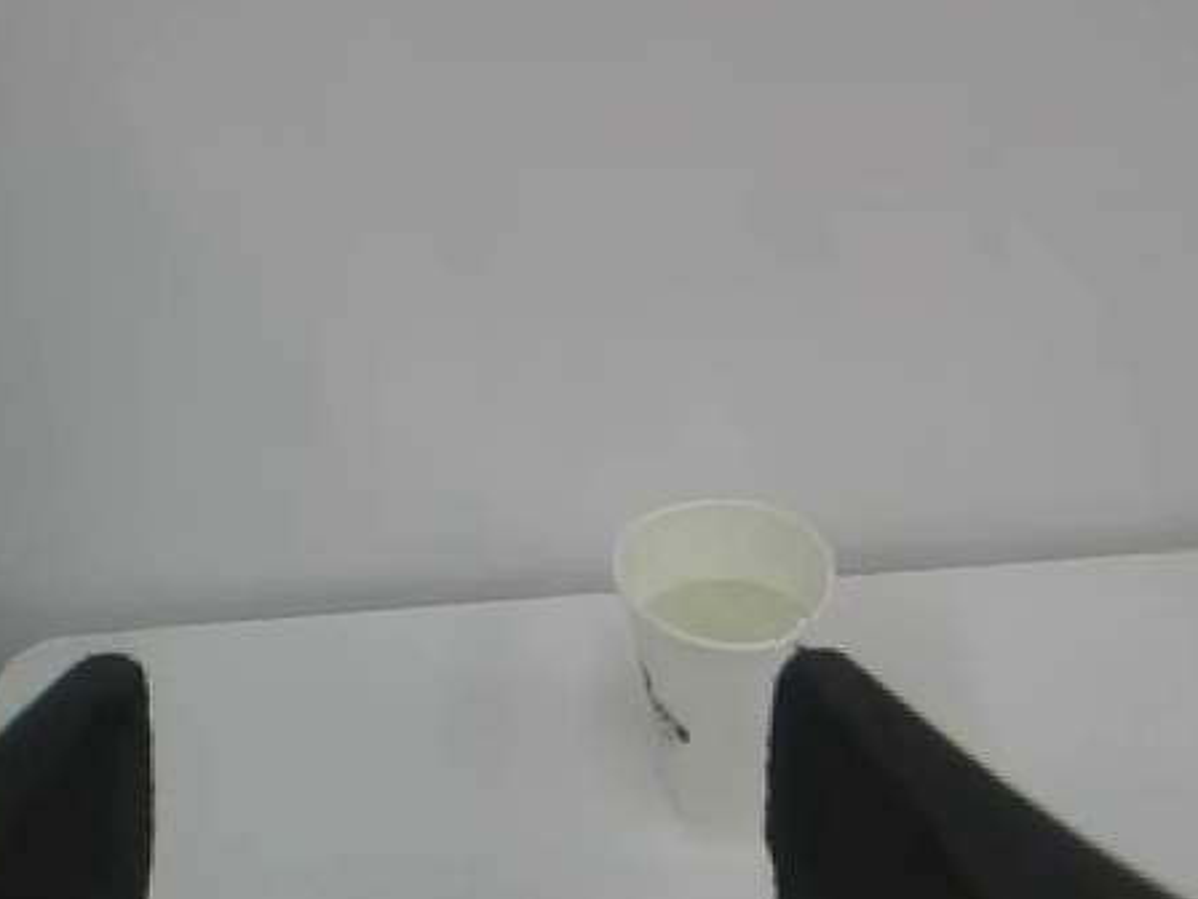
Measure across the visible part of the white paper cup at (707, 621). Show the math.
True span: about 11.4 cm
Endpoints: (663, 776), (742, 501)
Span in pixels = sqrt((742 - 663)^2 + (776 - 501)^2) = 286 px
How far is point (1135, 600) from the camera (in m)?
0.59
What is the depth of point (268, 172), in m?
0.57
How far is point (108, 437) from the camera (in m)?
0.65
